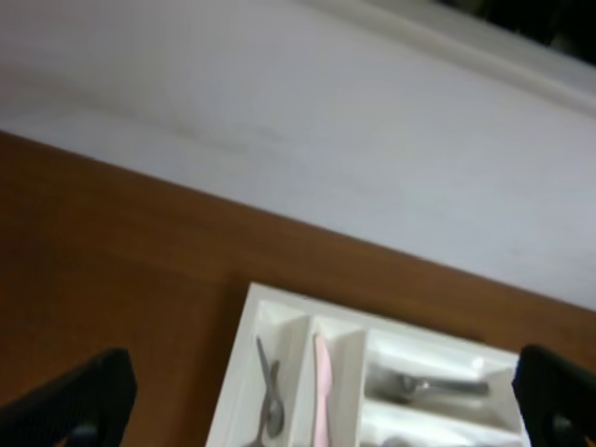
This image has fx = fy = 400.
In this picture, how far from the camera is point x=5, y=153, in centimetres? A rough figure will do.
64 centimetres
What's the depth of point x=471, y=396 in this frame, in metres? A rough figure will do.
0.59 metres
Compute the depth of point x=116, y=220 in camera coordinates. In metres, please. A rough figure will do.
0.62 metres
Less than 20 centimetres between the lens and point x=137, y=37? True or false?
False
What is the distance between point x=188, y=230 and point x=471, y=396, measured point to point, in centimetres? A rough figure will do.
50 centimetres
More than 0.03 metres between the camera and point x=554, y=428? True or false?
True
